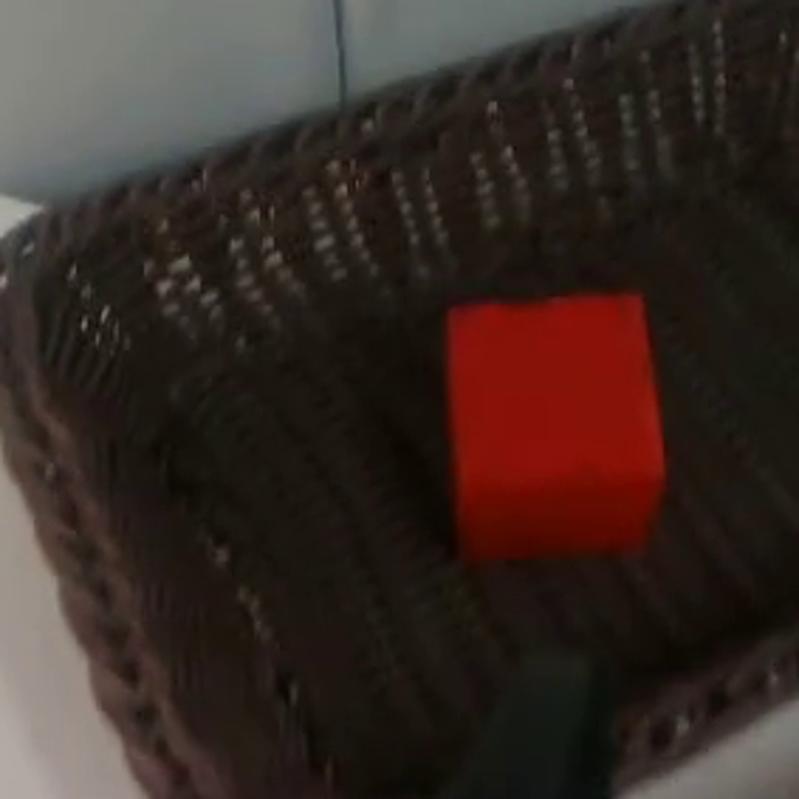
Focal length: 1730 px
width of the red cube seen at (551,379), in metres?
approximately 0.049 metres

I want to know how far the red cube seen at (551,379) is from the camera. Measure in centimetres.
approximately 41.7 centimetres

